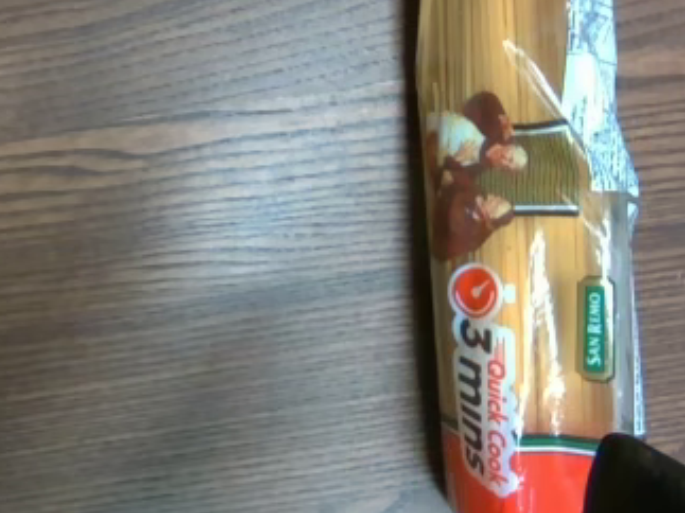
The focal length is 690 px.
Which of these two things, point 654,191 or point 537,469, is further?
point 654,191

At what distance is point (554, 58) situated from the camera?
9.16 inches

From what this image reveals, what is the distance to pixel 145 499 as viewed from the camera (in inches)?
10.35

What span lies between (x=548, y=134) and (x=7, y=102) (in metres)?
0.19

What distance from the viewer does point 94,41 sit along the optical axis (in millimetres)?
249

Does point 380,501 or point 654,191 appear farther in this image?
point 654,191

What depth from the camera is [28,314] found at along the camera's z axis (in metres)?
0.25

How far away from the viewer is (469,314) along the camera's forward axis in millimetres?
251

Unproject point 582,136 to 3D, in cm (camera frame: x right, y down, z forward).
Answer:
(7.4, -3.8, 23.4)

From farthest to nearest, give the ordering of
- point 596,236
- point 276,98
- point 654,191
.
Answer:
point 654,191, point 276,98, point 596,236

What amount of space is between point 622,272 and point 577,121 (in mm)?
51

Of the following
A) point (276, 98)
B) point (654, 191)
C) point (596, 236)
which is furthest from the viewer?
point (654, 191)

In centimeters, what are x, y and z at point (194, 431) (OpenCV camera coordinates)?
(-5.8, 6.9, 26.6)

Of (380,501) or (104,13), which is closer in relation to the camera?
(104,13)

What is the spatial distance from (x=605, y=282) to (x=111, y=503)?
0.19 m

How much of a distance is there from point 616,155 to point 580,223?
0.97 inches

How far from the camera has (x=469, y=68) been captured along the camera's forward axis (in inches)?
9.73

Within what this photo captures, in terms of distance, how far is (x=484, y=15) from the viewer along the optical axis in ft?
0.79

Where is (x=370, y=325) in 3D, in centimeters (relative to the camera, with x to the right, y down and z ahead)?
(0.9, 2.7, 28.1)

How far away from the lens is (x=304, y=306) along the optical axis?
274mm

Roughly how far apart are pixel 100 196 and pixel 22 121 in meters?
0.04

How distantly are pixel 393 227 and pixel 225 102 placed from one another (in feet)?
0.27

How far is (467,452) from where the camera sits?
25.7 cm
